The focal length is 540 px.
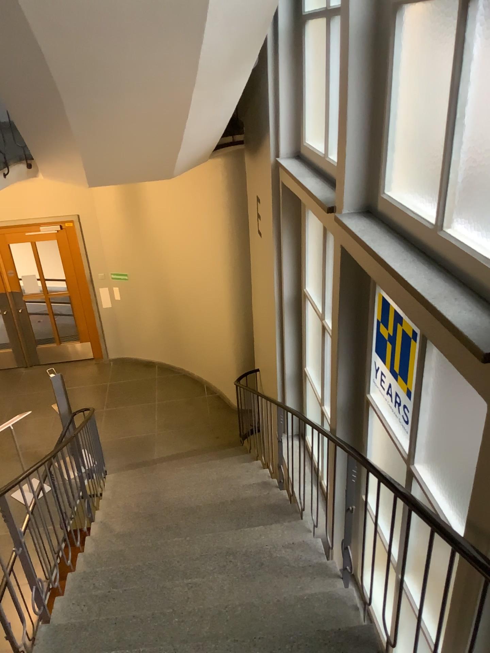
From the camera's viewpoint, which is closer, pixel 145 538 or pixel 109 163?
pixel 145 538

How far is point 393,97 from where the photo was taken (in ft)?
8.28

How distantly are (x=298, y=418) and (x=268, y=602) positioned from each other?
150 cm

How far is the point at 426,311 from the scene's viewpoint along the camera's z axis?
192 centimetres

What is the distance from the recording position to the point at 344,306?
3283mm

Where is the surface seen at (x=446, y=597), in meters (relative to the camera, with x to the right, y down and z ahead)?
(0.74, 1.01, 1.96)

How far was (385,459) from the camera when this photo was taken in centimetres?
303

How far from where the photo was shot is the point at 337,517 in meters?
3.15

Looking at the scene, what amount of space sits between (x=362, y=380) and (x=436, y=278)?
1.34 metres

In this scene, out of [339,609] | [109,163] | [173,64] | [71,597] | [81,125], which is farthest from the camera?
[109,163]

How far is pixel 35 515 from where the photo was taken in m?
3.02

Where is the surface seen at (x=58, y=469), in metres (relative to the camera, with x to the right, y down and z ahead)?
(-1.19, 0.97, 3.47)

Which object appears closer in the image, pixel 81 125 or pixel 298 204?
pixel 81 125

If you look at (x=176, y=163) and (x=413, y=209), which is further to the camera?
(x=176, y=163)

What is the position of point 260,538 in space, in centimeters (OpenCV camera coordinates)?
(11, 150, 369)

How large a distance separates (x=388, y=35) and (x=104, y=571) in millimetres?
3360

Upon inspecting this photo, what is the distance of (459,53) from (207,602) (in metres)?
2.80

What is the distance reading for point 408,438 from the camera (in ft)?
9.03

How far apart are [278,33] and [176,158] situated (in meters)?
1.24

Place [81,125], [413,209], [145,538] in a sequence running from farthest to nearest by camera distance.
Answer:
[145,538] → [81,125] → [413,209]

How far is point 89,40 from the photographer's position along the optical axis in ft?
8.21

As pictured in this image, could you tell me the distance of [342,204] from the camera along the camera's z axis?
9.61 ft

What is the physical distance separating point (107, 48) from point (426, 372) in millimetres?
2151
